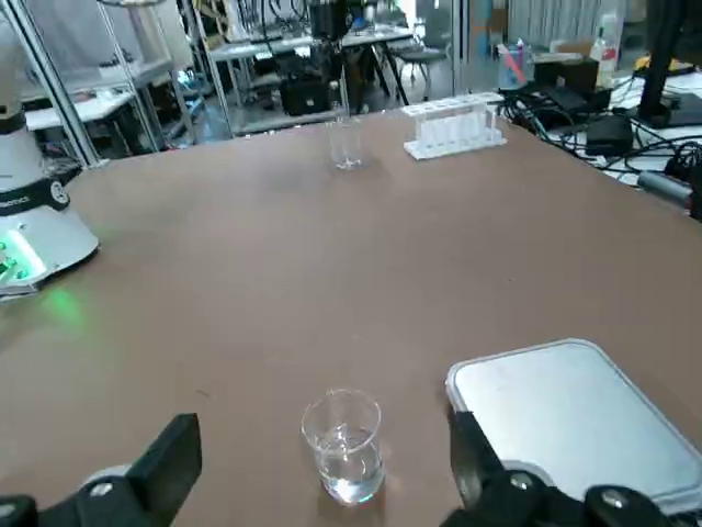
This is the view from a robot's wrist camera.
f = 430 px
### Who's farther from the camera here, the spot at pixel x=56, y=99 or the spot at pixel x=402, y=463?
spot at pixel x=56, y=99

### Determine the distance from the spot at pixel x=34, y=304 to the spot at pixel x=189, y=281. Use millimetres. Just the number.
238

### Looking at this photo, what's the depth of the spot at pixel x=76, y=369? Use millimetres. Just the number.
502

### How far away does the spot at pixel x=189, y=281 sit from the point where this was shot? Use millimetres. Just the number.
639

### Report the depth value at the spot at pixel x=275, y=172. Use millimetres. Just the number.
994

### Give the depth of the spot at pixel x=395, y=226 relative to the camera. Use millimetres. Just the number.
700

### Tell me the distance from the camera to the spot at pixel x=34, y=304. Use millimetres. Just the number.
637

